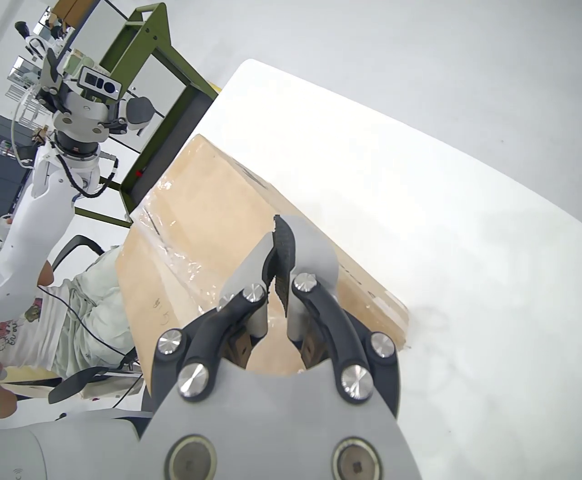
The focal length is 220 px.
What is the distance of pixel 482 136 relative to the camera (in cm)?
76.7

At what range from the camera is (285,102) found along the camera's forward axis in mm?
433

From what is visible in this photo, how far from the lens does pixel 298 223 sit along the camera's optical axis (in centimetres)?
11.1

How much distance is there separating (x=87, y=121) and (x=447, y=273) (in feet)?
1.72

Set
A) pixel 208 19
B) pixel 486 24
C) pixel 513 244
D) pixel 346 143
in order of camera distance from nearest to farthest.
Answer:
1. pixel 513 244
2. pixel 346 143
3. pixel 486 24
4. pixel 208 19

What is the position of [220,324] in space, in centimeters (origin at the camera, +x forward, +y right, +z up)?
(7.0, -2.0, -3.1)

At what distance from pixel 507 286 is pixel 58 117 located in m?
0.60

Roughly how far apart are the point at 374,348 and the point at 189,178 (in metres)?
0.26

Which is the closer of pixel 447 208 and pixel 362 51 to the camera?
pixel 447 208

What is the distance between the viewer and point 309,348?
0.271ft

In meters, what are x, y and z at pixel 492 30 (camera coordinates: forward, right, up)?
(0.815, 0.959, 0.900)

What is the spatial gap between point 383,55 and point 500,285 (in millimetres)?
1326

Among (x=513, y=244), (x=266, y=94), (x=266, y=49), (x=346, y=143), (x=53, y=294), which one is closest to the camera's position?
(x=513, y=244)

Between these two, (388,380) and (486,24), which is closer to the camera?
(388,380)

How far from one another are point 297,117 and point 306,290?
406 mm

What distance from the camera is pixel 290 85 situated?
1.429 feet

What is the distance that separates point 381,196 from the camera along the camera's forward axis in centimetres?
29.7

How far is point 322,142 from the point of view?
369 millimetres

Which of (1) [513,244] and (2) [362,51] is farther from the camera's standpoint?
(2) [362,51]

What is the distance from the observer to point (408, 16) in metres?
1.04

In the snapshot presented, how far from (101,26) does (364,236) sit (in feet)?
5.46

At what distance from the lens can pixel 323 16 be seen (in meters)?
1.34

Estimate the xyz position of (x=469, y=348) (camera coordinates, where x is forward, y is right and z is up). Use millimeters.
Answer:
(214, 204, -128)
